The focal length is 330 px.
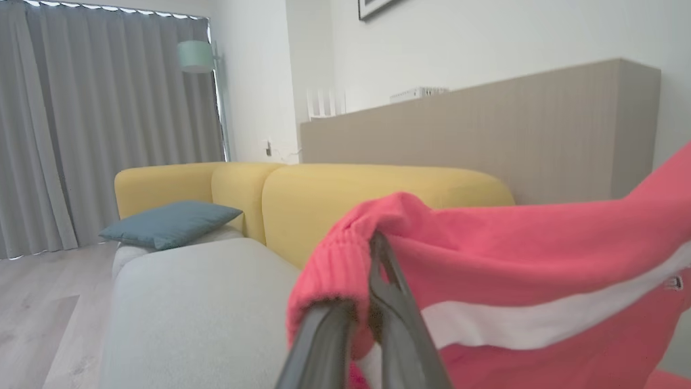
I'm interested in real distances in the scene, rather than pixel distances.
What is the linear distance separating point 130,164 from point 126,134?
27.7cm

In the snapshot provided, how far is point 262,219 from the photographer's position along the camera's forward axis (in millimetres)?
1636

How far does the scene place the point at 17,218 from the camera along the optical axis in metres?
2.753

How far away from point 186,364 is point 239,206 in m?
1.333

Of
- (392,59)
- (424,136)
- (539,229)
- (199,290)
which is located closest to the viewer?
(539,229)

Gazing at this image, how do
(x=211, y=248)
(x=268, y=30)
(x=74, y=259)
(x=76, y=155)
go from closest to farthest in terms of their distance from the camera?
(x=211, y=248)
(x=268, y=30)
(x=74, y=259)
(x=76, y=155)

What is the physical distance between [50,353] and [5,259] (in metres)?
2.177

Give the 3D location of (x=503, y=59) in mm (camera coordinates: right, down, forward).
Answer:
(523, -448, 1088)

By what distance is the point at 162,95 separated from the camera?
329.8 cm

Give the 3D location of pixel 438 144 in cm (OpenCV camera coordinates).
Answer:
(28.7, -15.5, 102.4)

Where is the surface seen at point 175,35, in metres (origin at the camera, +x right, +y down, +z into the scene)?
(-1.649, -1.547, 3.319)

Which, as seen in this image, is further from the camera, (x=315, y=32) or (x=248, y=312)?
(x=315, y=32)

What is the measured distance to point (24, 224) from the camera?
9.098ft

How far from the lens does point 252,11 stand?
7.487 ft

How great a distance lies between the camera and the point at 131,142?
3.187 metres

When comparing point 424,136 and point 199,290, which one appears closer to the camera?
point 199,290

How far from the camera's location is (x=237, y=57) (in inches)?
106.33

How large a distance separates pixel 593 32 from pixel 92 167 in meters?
3.668

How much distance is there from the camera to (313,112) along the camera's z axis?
1867 millimetres

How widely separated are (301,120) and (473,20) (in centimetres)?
104.2

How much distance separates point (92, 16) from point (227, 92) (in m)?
1.312

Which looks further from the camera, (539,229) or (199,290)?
(199,290)

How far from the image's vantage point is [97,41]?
299.6cm
